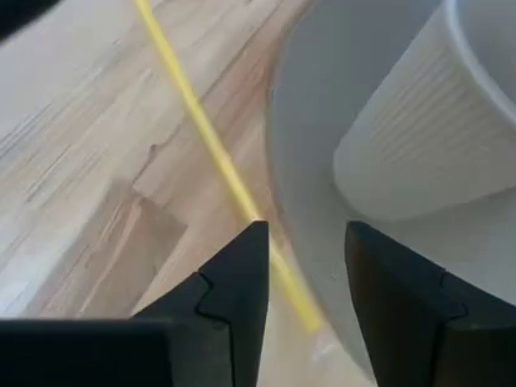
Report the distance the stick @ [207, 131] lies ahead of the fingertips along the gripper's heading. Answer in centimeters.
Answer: Approximately 10.9 cm.
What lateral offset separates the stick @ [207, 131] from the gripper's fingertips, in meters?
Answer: 0.045 m to the left.
